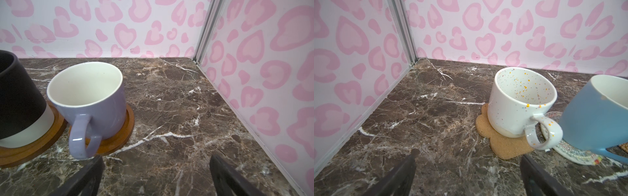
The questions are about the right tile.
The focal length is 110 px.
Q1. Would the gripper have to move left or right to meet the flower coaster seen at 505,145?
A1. Right

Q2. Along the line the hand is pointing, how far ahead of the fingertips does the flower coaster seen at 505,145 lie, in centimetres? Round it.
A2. 8 centimetres

